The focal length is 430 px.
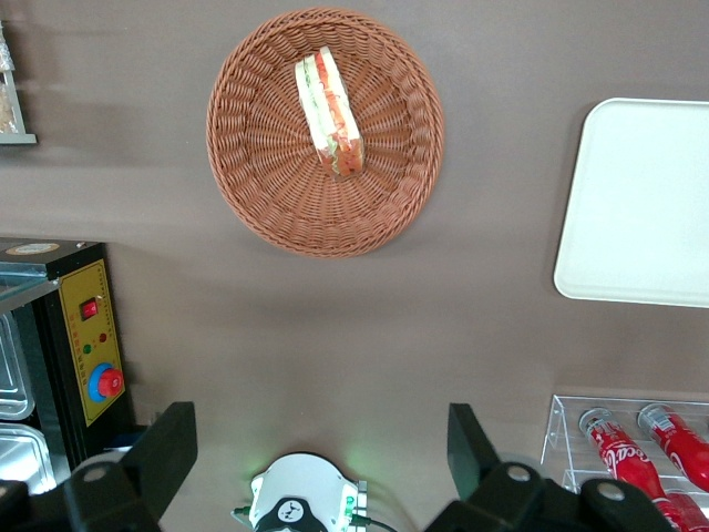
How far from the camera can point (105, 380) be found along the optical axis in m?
0.64

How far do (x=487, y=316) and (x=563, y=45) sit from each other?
36.4cm

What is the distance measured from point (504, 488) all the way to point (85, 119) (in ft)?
2.28

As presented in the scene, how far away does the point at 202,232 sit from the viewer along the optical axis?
2.069ft

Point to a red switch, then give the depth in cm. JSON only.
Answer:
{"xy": [89, 310], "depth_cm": 60.8}

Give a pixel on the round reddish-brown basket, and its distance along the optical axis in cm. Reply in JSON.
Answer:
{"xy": [255, 187], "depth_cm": 58.6}

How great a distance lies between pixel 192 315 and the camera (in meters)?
0.67

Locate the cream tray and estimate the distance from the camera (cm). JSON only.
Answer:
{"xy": [643, 200], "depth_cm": 56.6}

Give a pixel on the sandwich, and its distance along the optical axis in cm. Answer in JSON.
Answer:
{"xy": [328, 109], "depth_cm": 46.4}

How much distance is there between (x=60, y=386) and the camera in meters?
0.57

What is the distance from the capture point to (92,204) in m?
0.63

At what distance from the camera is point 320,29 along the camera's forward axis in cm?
49.4

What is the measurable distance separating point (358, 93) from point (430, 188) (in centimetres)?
15.3

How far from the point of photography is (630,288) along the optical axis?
0.60 m

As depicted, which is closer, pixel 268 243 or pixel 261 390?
pixel 268 243

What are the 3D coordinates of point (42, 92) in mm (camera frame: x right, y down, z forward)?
(-432, -246, 587)

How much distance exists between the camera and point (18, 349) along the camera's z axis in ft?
1.84

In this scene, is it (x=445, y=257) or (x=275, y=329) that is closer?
(x=445, y=257)

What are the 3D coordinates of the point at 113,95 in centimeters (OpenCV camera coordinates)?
(-33.2, -23.9, 58.1)

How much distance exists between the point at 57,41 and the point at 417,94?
480 mm

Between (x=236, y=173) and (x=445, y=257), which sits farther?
(x=445, y=257)
